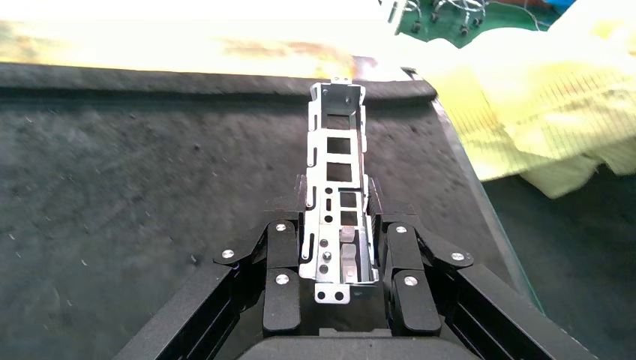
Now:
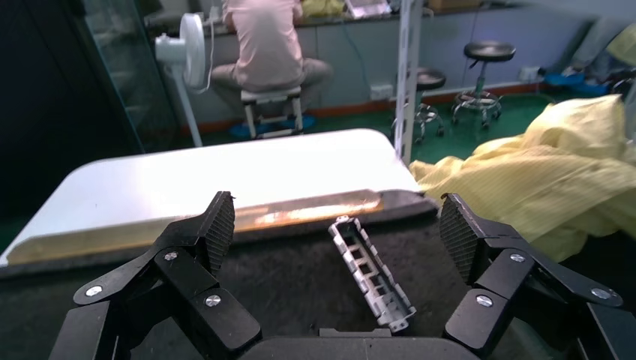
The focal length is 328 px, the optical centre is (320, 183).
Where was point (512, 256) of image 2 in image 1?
on the gripper
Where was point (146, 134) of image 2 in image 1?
out of view
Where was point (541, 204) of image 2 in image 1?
[570, 119]
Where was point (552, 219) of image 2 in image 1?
[577, 142]
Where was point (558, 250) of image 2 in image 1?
[563, 184]
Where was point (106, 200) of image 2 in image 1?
out of view
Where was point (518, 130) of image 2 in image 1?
hidden
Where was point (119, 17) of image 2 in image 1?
out of view
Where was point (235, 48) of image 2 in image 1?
out of view
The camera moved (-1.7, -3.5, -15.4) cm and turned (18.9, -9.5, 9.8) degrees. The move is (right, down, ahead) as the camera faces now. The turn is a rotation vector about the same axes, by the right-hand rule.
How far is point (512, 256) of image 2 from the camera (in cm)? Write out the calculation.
In image 1: it moves with the camera, so can't triangulate
Depth: about 10.1 cm
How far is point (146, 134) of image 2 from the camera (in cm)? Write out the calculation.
In image 1: out of view, so can't triangulate
Depth: about 179.9 cm
